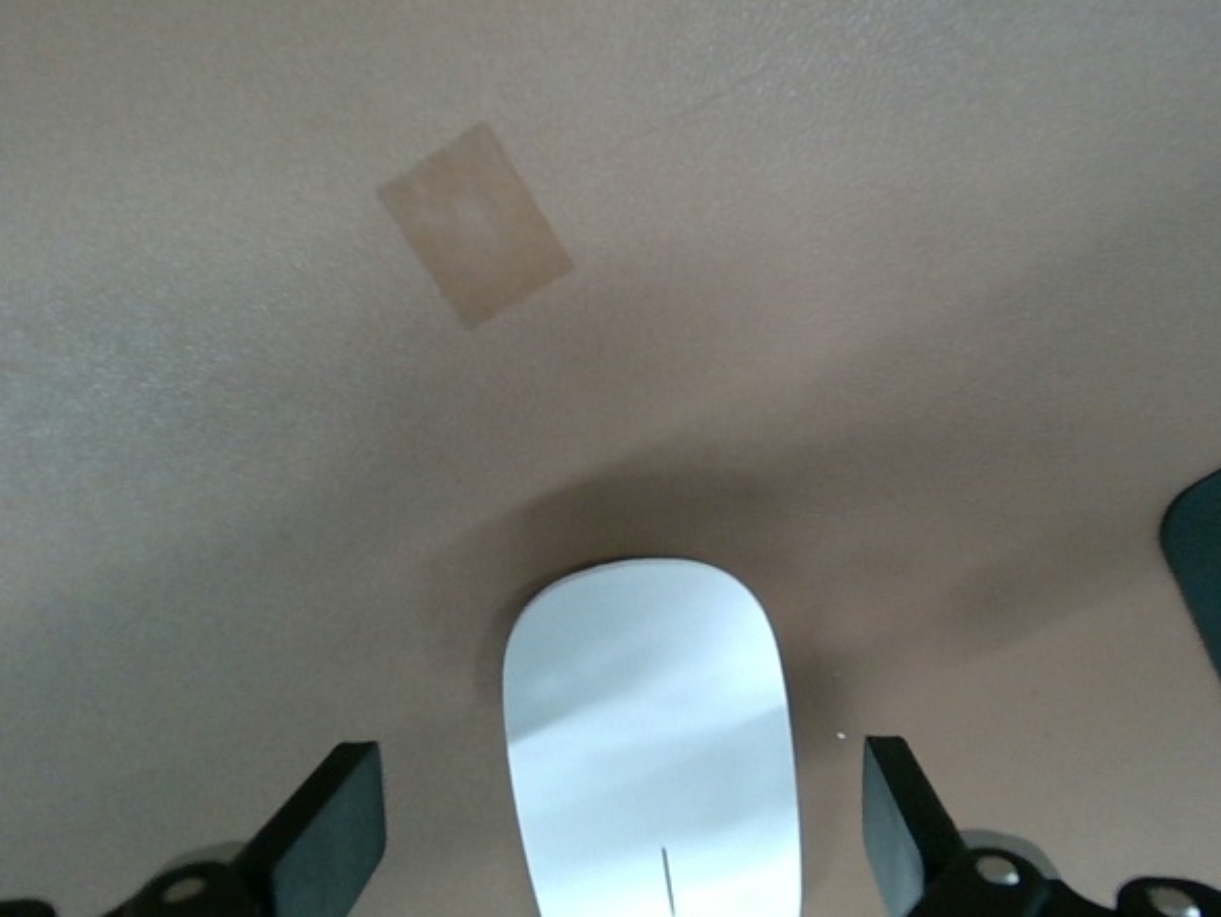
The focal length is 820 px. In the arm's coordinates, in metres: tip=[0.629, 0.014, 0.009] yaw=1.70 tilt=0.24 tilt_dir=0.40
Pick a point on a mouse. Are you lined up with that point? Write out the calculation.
Mouse: at (645, 695)
Spot straight below the gripper: (626, 732)
Offset right in the image ≈ 0.004 m
Offset up in the image ≈ 0.009 m
Image right, in the arm's axes = (cos(yaw), sin(yaw)) = (cos(1.70), sin(1.70)) = (-0.129, 0.992)
Image up, in the arm's axes = (-sin(yaw), cos(yaw)) = (-0.992, -0.129)
Move = offset right * image right + offset up * image up = 0.004 * (-0.129, 0.992) + 0.009 * (-0.992, -0.129) = (-0.009, 0.003) m
New position = tip + move = (0.629, 0.014) + (-0.009, 0.003) = (0.620, 0.017) m
Length of the move = sqrt((-0.009)^2 + 0.003^2) = 0.009 m
Lined up (within 0.02 m)? 0.009 < 0.02, so yes
